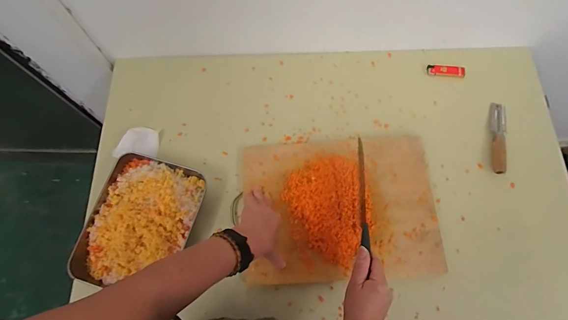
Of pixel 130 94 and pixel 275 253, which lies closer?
pixel 275 253

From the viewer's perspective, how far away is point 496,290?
0.605 meters

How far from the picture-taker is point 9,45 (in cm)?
70.9

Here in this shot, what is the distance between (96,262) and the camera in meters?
0.601

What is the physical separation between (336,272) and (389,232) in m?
0.128

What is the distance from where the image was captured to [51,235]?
1308 mm

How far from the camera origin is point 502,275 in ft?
2.008

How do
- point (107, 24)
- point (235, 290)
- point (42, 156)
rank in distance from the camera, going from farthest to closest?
point (42, 156)
point (107, 24)
point (235, 290)

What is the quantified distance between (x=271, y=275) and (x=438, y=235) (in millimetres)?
320

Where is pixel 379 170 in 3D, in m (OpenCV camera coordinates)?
(0.192, 0.021, 0.656)

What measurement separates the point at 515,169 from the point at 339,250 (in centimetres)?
40.3

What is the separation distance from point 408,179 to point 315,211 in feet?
0.651

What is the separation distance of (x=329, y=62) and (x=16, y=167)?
4.623 ft

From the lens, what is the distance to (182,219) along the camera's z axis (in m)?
0.620

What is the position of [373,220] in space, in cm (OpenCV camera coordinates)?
(17.1, 11.6, 62.4)

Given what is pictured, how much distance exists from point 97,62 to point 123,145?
332 mm

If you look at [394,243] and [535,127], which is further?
[535,127]

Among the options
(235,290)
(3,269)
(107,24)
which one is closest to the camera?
(235,290)

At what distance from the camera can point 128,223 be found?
0.600 meters

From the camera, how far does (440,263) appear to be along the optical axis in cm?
59.7

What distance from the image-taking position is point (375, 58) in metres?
0.759

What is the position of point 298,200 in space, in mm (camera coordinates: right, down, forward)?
(27, 79, 635)

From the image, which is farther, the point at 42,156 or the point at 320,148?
the point at 42,156
